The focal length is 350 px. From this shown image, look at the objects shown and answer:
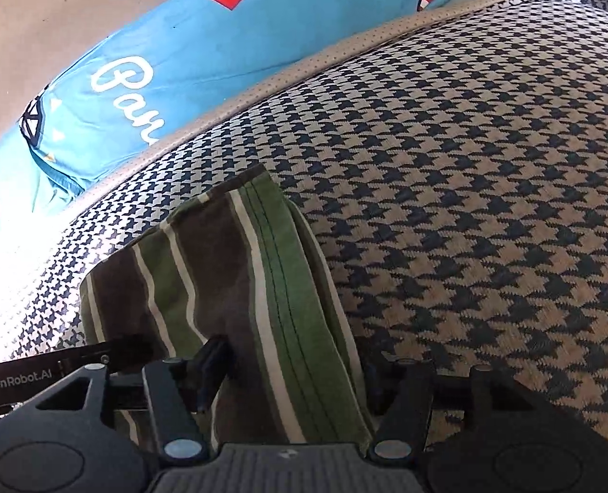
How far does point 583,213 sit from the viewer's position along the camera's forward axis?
0.164 meters

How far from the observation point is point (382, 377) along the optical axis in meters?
0.090

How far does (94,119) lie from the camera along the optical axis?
397mm

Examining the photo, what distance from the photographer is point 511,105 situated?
0.777 ft

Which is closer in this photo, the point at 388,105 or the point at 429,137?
the point at 429,137

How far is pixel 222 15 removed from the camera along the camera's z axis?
0.365m

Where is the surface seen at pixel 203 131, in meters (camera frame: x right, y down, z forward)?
(-0.121, -0.142, 0.408)

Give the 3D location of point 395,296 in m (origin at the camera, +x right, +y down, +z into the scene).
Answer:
(0.051, 0.027, 0.191)

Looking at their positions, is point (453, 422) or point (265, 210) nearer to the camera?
point (453, 422)

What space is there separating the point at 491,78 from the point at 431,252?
0.636 ft

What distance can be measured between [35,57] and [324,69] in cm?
113.4

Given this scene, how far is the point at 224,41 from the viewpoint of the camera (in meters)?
0.382

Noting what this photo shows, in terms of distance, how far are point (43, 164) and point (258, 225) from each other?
43.9cm

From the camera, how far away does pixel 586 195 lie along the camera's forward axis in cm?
16.9

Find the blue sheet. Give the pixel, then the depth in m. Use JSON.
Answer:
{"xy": [170, 49], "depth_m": 0.375}

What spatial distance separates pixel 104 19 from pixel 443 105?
4.579ft

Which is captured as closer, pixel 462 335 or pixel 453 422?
pixel 453 422

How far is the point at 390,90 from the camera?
305mm
